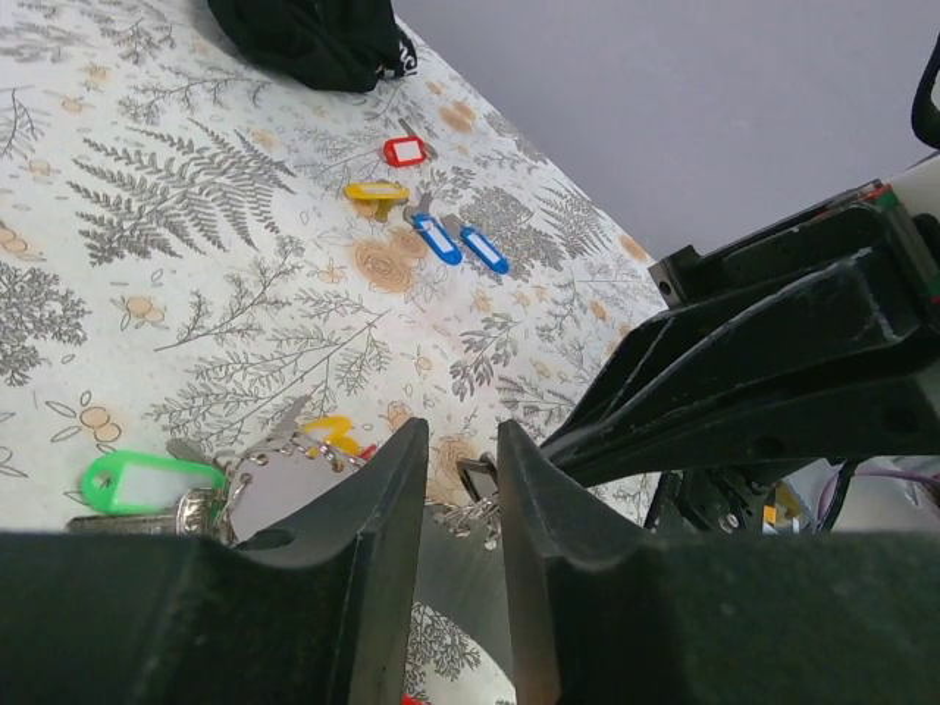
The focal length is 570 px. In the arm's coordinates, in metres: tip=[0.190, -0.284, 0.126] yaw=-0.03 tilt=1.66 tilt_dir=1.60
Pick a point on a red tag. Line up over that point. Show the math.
Red tag: pixel (403, 150)
Going straight down, the gripper lands at: (294, 591)
Error right in the image: about 0.002 m
Error up in the image: about 0.351 m
Image right, in the arm's axes = (cos(yaw), sin(yaw)) = (cos(-0.03), sin(-0.03)) = (1.000, -0.030)
Image up, in the arm's axes = (-sin(yaw), cos(yaw)) = (0.030, 1.000)
Move = error right * image right + error up * image up = 0.002 * (1.000, -0.030) + 0.351 * (0.030, 1.000) = (0.013, 0.351) m
Target = tip + move = (0.190, -0.284) + (0.013, 0.351) = (0.203, 0.067) m
Distance to move = sqrt(0.013^2 + 0.351^2) = 0.351 m
Lined up to begin with (within 0.02 m)? 0.351 >= 0.02, so no
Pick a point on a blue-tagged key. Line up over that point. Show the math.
Blue-tagged key: pixel (472, 235)
Going straight down, the gripper lands at: (294, 591)
Error right in the image: about 0.073 m
Error up in the image: about 0.295 m
Image right, in the arm's axes = (cos(yaw), sin(yaw)) = (cos(-0.03), sin(-0.03)) = (1.000, -0.030)
Image up, in the arm's axes = (-sin(yaw), cos(yaw)) = (0.030, 1.000)
Move = error right * image right + error up * image up = 0.073 * (1.000, -0.030) + 0.295 * (0.030, 1.000) = (0.082, 0.293) m
Target = tip + move = (0.190, -0.284) + (0.082, 0.293) = (0.272, 0.009) m
Distance to move = sqrt(0.082^2 + 0.293^2) = 0.304 m
Lined up to begin with (within 0.02 m)? 0.304 >= 0.02, so no
